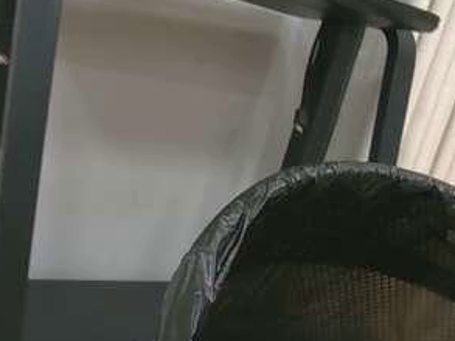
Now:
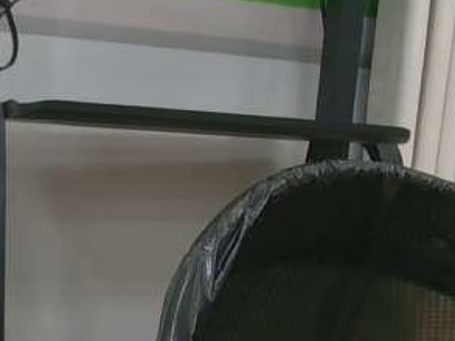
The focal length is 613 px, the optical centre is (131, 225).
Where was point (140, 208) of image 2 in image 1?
[147, 62]
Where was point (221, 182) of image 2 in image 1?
[227, 49]
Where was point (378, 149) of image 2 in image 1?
[396, 36]
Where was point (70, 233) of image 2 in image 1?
[75, 76]
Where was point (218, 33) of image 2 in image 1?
out of view
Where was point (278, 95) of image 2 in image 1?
out of view
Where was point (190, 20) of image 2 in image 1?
out of view
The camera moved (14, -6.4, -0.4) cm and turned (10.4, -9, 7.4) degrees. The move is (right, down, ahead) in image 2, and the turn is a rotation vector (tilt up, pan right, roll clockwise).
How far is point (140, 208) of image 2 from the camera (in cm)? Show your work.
Same point in image 1: (147, 62)
Lens distortion: small
Without the rotation = (147, 62) rotated by (-10.4, 9, -7.4) degrees = (229, 168)
Parallax in x = 229 - 140 = 89 px
Pixels from centre = 229 - 131 = 98 px
Depth = (focal length * move right - pixels from centre * move ahead) / parallax = (613 * 14 - 98 * (-0.4)) / 89 = (8582 - (-39.2)) / 89 = 8621.2 / 89 = 96.9 cm
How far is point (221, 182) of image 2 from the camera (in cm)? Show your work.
Same point in image 1: (227, 49)
Lens distortion: small
Without the rotation = (227, 49) rotated by (-10.4, 9, -7.4) degrees = (307, 144)
Parallax in x = 307 - 221 = 86 px
Pixels from centre = 307 - 131 = 176 px
Depth = (focal length * move right - pixels from centre * move ahead) / parallax = (613 * 14 - 176 * (-0.4)) / 86 = (8582 - (-70.4)) / 86 = 8652.4 / 86 = 100.6 cm
